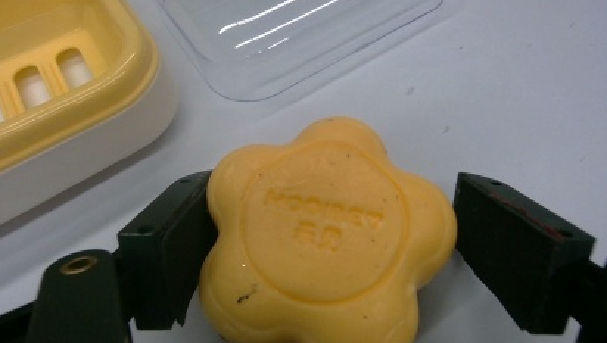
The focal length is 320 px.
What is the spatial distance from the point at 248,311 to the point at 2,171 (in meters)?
0.08

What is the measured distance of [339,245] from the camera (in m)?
0.07

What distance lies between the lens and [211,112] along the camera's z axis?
13.0 centimetres

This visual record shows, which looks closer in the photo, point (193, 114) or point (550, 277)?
point (550, 277)

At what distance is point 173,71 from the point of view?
0.460ft

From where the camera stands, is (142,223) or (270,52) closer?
(142,223)

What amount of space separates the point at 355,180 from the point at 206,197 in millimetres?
36

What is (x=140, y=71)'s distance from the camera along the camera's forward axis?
97 millimetres

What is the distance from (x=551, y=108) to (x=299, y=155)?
0.364 ft

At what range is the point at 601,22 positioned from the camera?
14.5 centimetres

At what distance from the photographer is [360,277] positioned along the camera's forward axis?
67 mm

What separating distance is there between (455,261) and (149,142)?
0.11m

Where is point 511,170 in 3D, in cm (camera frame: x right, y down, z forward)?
(7.4, -0.1, 11.3)

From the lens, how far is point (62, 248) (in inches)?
4.19

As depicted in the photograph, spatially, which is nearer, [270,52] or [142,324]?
[142,324]

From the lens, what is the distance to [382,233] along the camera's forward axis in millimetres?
70

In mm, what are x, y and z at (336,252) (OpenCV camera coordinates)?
(7, 17, 68)

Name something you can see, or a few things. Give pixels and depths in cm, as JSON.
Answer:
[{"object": "yellow flower-shaped soap", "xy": [323, 231], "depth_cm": 7.0}, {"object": "dish", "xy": [130, 68], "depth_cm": 9.5}]
